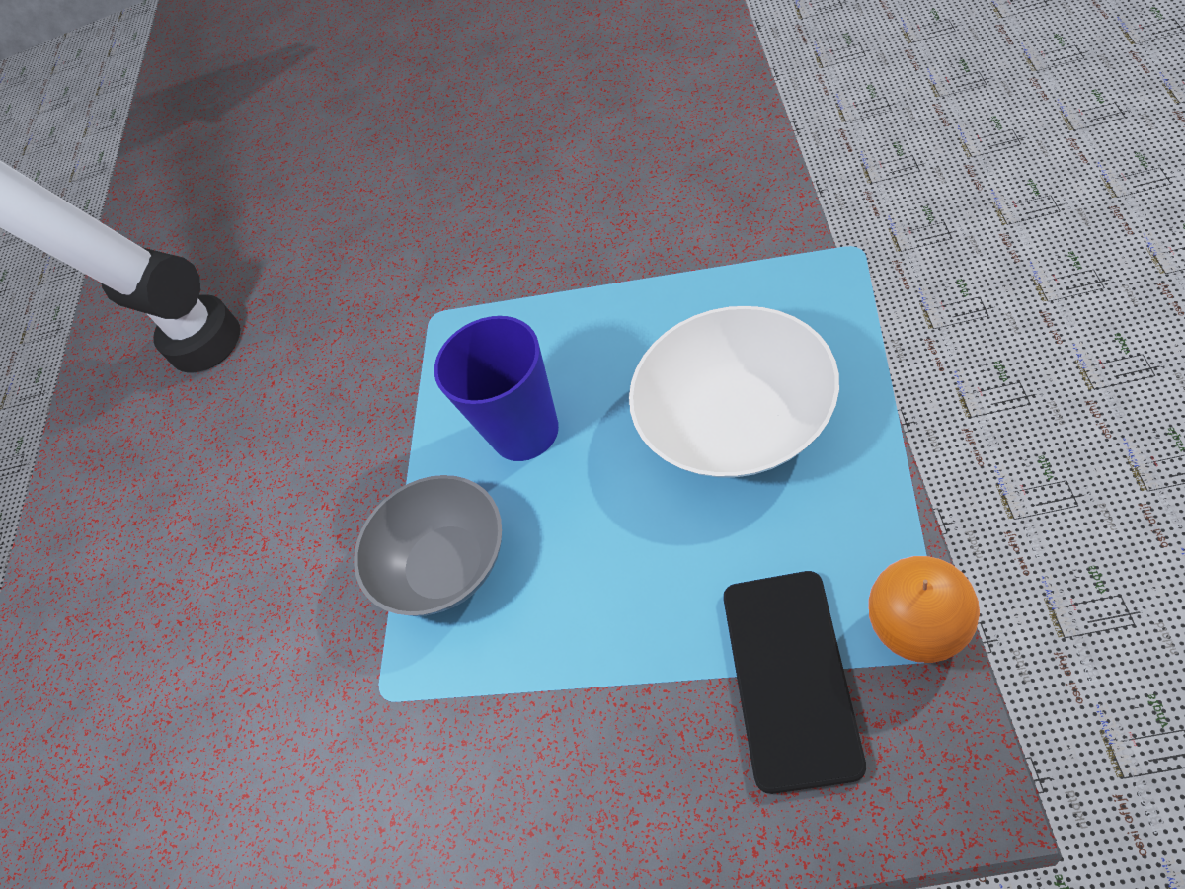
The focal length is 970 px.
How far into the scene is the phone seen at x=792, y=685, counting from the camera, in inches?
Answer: 25 inches
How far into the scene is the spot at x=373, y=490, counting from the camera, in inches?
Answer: 32 inches
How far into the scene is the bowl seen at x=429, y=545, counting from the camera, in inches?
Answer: 30 inches
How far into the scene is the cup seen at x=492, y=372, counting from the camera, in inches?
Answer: 31 inches
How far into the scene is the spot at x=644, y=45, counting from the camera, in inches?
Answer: 41 inches
